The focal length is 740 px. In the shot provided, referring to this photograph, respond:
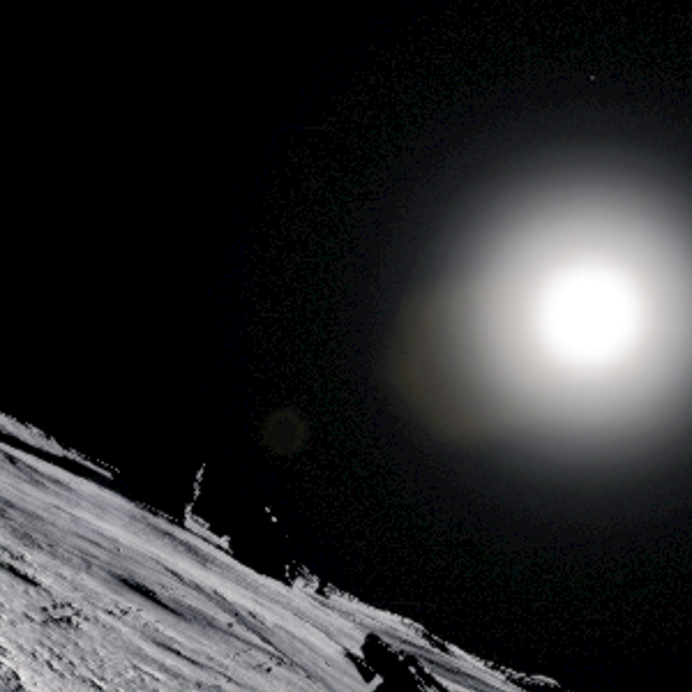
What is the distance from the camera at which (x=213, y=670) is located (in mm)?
5012

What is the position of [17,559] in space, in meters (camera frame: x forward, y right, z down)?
(5.35, -2.62, 1.71)

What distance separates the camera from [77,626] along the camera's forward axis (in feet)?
13.2

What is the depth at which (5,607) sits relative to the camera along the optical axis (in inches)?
138

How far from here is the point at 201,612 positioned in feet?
27.2

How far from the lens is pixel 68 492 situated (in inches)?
1059

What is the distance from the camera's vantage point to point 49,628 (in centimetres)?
363

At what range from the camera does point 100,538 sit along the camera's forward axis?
12.9 meters

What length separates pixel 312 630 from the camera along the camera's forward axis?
61.0ft

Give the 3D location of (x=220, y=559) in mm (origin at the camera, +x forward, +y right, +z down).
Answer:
(34016, -6097, 10404)

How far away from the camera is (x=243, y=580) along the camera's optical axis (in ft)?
91.6

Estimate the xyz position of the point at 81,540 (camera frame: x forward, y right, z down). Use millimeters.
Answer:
(10336, -3993, 2962)
